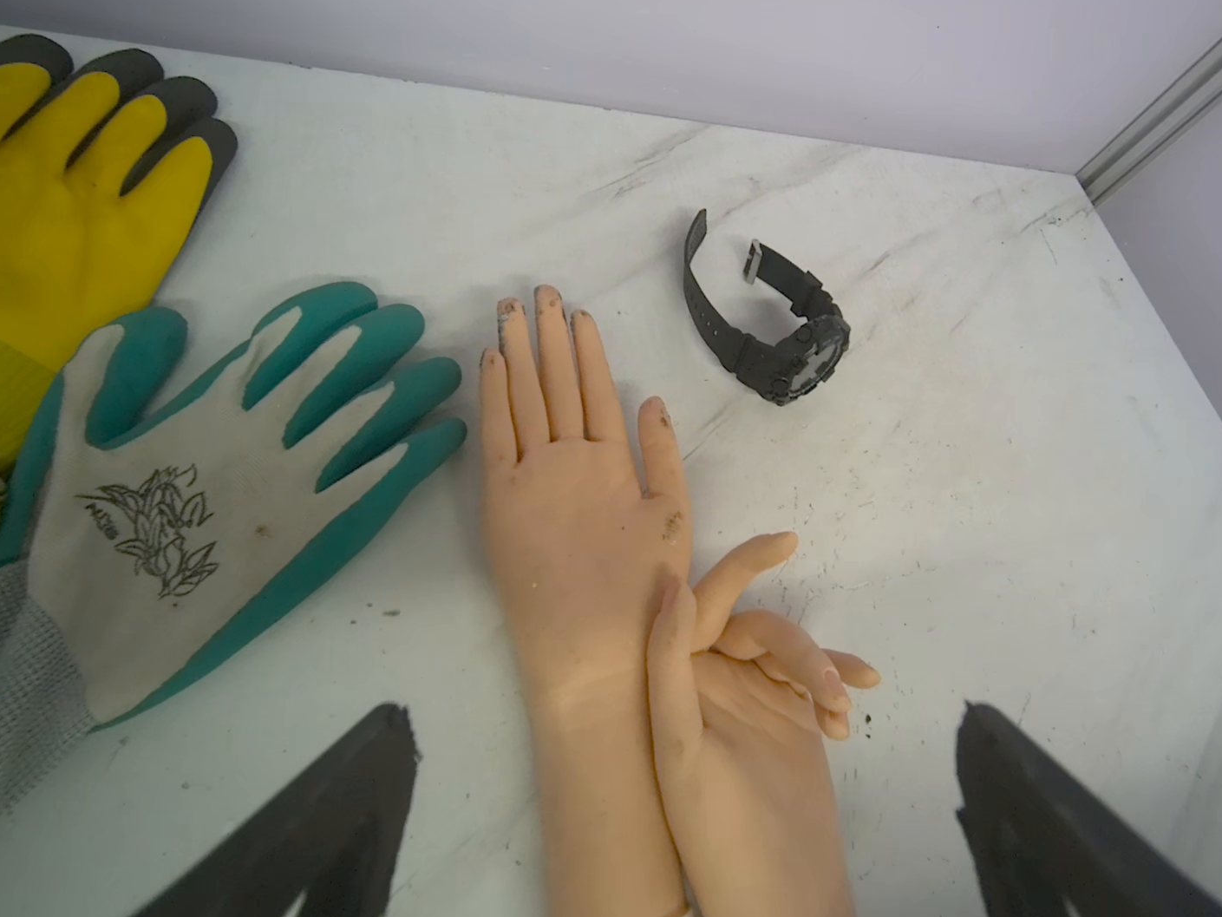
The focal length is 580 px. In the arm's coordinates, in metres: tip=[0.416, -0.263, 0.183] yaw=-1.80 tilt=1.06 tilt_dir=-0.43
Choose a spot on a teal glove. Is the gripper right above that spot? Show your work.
Teal glove: at (233, 472)
Where the gripper would land: (563, 766)
Error right in the image: about -0.128 m
Error up in the image: about 0.086 m
Image right, in the arm's axes = (cos(yaw), sin(yaw)) = (cos(-1.80), sin(-1.80)) = (-0.227, -0.974)
Image up, in the arm's axes = (-sin(yaw), cos(yaw)) = (0.974, -0.227)
Move = error right * image right + error up * image up = -0.128 * (-0.227, -0.974) + 0.086 * (0.974, -0.227) = (0.113, 0.105) m
New position = tip + move = (0.416, -0.263) + (0.113, 0.105) = (0.529, -0.158) m
Distance to move = sqrt(0.113^2 + 0.105^2) = 0.154 m
Lined up (within 0.02 m)? 0.154 >= 0.02, so no
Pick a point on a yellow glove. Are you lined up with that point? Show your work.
Yellow glove: at (7, 190)
Where the gripper would land: (563, 766)
Error right in the image: about -0.233 m
Error up in the image: about 0.178 m
Image right, in the arm's axes = (cos(yaw), sin(yaw)) = (cos(-1.80), sin(-1.80)) = (-0.227, -0.974)
Image up, in the arm's axes = (-sin(yaw), cos(yaw)) = (0.974, -0.227)
Move = error right * image right + error up * image up = -0.233 * (-0.227, -0.974) + 0.178 * (0.974, -0.227) = (0.226, 0.187) m
New position = tip + move = (0.416, -0.263) + (0.226, 0.187) = (0.642, -0.076) m
Distance to move = sqrt(0.226^2 + 0.187^2) = 0.293 m
Lined up (within 0.02 m)? 0.293 >= 0.02, so no
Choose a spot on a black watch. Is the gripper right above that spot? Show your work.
Black watch: at (809, 348)
Where the gripper would land: (563, 766)
Error right in the image: about 0.102 m
Error up in the image: about 0.175 m
Image right, in the arm's axes = (cos(yaw), sin(yaw)) = (cos(-1.80), sin(-1.80)) = (-0.227, -0.974)
Image up, in the arm's axes = (-sin(yaw), cos(yaw)) = (0.974, -0.227)
Move = error right * image right + error up * image up = 0.102 * (-0.227, -0.974) + 0.175 * (0.974, -0.227) = (0.147, -0.139) m
New position = tip + move = (0.416, -0.263) + (0.147, -0.139) = (0.563, -0.402) m
Distance to move = sqrt(0.147^2 + (-0.139)^2) = 0.202 m
Lined up (within 0.02 m)? 0.202 >= 0.02, so no
